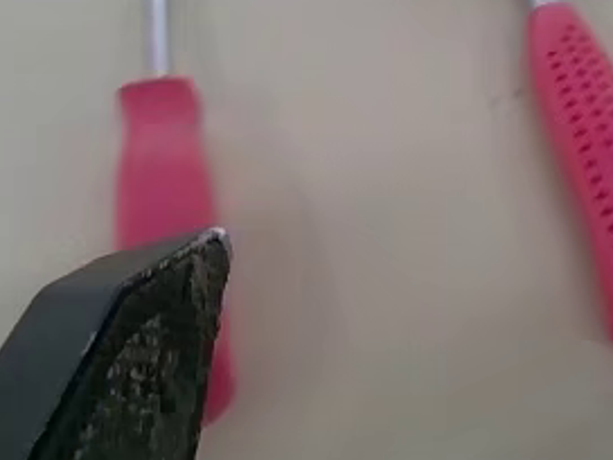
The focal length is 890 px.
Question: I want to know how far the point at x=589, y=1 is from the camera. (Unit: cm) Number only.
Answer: 22.4

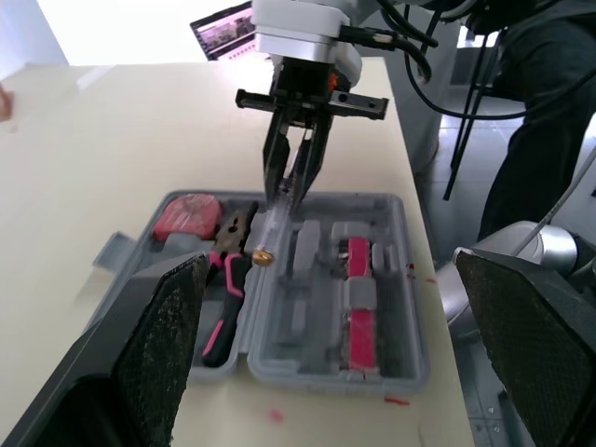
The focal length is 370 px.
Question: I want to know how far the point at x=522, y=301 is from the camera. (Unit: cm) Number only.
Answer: 7.5

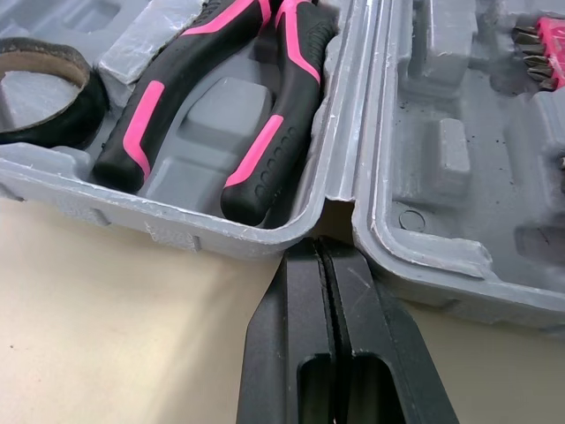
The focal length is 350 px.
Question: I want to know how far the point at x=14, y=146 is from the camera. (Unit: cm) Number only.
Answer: 8.5

